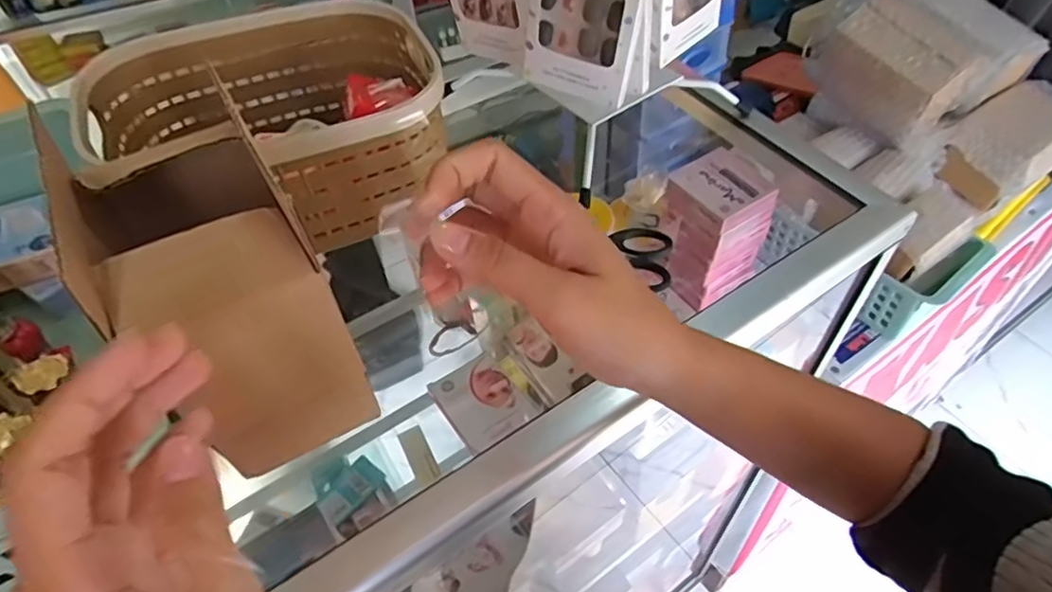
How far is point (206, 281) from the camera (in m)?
0.289
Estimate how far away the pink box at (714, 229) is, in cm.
63.5
